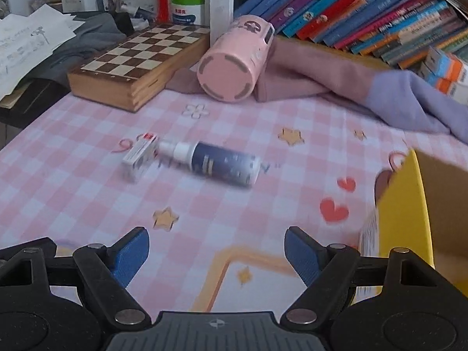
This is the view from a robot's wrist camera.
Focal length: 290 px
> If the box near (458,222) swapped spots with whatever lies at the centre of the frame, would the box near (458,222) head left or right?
Left.
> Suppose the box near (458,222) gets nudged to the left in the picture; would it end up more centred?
Yes.
